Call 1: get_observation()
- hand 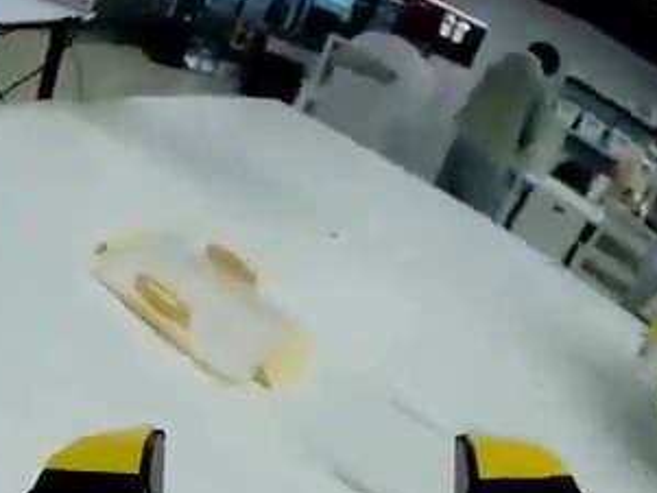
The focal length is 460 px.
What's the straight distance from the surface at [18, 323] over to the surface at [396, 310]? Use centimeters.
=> That's roughly 40.8 cm.
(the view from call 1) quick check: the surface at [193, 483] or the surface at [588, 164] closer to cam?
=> The surface at [193, 483] is nearer the lens.
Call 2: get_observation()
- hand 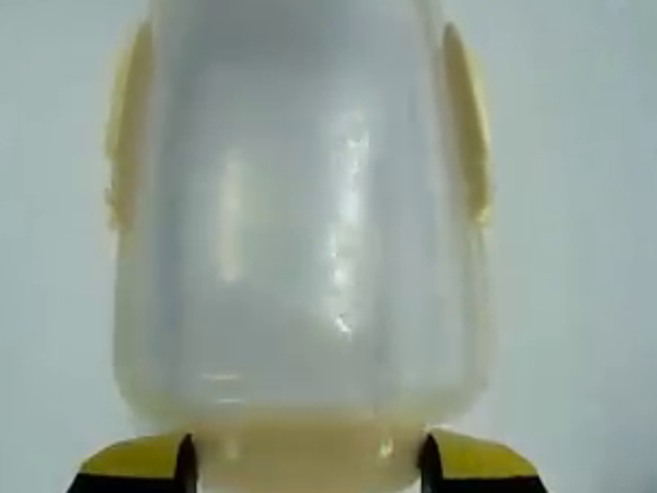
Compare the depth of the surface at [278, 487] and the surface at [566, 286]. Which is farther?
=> The surface at [566, 286] is further.
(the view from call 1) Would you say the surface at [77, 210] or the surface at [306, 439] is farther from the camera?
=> The surface at [77, 210] is further.
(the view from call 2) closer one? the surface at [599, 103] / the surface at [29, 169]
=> I'd say the surface at [29, 169].
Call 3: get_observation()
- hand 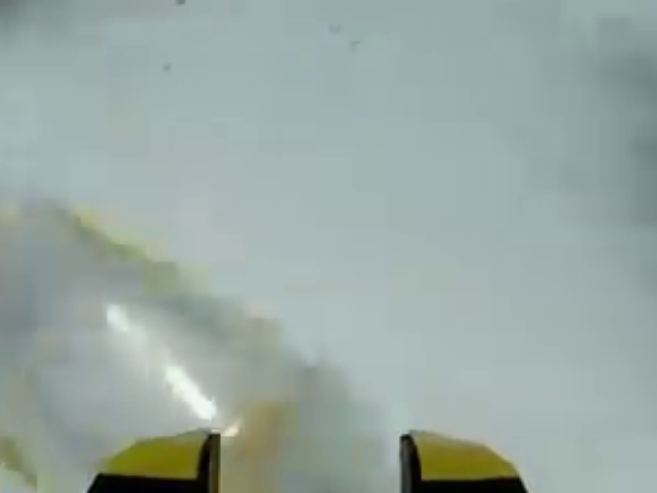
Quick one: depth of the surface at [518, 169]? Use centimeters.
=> Its depth is about 28.7 cm.
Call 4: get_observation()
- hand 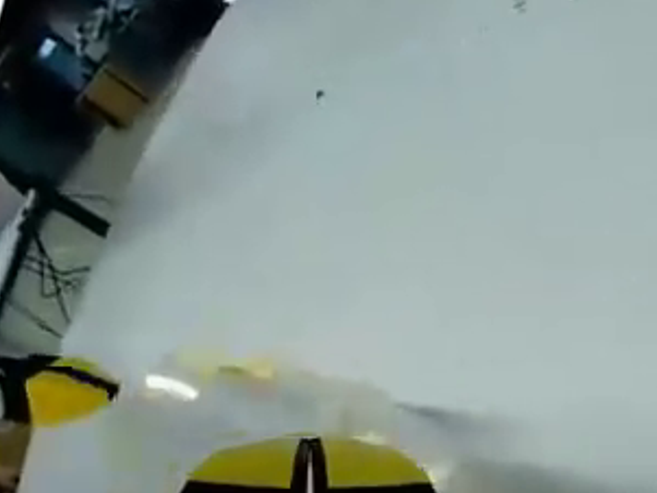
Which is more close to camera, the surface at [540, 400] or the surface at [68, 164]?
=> Should be the surface at [540, 400].
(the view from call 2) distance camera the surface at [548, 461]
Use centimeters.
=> 24.4 cm, roughly.
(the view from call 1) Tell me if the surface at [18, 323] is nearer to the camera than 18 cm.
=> no
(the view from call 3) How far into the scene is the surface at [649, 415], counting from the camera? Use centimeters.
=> Roughly 19.3 cm from the viewpoint.
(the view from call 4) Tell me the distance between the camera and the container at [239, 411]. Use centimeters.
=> 30.6 cm.
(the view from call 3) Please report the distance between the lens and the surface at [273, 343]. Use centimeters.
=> I'd estimate 24.3 cm.
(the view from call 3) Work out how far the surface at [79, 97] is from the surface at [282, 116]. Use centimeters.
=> Just about 21.3 cm.
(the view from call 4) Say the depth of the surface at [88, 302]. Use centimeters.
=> Somewhere near 65.5 cm.
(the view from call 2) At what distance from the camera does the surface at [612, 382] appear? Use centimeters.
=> Around 26.2 cm.
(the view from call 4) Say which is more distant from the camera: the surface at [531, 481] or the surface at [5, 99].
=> The farther one is the surface at [5, 99].
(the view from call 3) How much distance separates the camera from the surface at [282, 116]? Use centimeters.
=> It's 33.0 cm away.
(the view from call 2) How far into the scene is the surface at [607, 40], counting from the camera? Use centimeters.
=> Approximately 31.0 cm.
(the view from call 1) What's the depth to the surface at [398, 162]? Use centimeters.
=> I'd estimate 155.6 cm.
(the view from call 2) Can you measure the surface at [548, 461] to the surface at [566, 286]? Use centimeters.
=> Estimated: 11.1 cm.
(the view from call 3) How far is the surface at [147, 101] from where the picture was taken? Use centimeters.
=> 35.9 cm or so.
